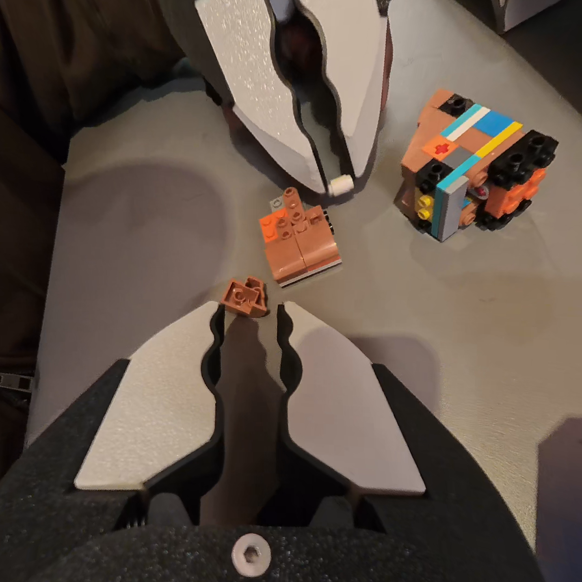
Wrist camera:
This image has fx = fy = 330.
The surface at (x=478, y=165) or the surface at (x=406, y=94), farther from camera? Answer: surface at (x=406, y=94)
how far is the surface at (x=245, y=329) from the surface at (x=406, y=94) in real life
Report lengths in cm. No need to be exact. Number only. Answer: 15
how far is it the surface at (x=431, y=362) to the surface at (x=371, y=22)
Report lengths in cm. No need to be exact. Number only. Answer: 13
Tell me the distance from the viewpoint to the surface at (x=245, y=329). Report lengths in cm. No need to be exact. Number only. Answer: 17
closest to cam between the surface at (x=120, y=63) and the surface at (x=371, y=22)? Answer: surface at (x=371, y=22)
Looking at this photo, what's the depth of the surface at (x=37, y=59), in cm? No need to be exact. Number only. Answer: 26
